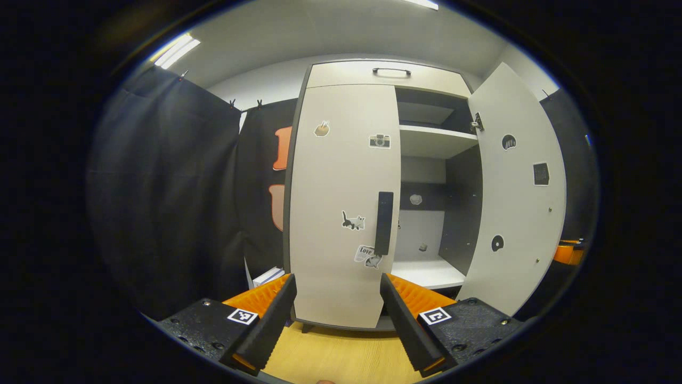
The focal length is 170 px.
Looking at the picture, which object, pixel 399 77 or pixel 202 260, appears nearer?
pixel 399 77

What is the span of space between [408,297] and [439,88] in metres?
0.56

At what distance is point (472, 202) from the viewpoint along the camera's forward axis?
38.7cm

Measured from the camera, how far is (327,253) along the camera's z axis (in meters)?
0.38

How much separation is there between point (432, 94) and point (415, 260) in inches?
25.53

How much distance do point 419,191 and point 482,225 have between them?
0.32 meters

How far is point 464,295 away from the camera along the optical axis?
0.29 meters

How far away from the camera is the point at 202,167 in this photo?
0.70 meters

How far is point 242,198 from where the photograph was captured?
97.0 centimetres

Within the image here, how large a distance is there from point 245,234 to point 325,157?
914 millimetres

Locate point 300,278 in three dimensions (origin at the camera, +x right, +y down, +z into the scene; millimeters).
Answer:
(-105, 249, 390)

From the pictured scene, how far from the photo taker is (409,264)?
52.6cm

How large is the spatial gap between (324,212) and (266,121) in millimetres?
989

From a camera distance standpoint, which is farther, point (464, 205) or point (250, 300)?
point (464, 205)

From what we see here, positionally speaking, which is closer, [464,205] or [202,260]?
[464,205]

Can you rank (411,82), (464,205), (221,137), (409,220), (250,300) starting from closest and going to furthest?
1. (250,300)
2. (411,82)
3. (464,205)
4. (409,220)
5. (221,137)

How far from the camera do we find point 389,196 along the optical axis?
31.9 cm

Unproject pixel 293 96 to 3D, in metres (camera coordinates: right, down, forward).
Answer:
(-0.331, -0.791, 0.989)

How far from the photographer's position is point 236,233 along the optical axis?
92.7 centimetres

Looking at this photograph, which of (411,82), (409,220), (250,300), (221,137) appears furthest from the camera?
(221,137)

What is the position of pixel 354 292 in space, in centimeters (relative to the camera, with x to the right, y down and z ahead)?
(3.7, 28.0, 36.6)

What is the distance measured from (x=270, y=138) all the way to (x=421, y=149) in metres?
0.88

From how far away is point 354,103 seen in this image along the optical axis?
376 mm
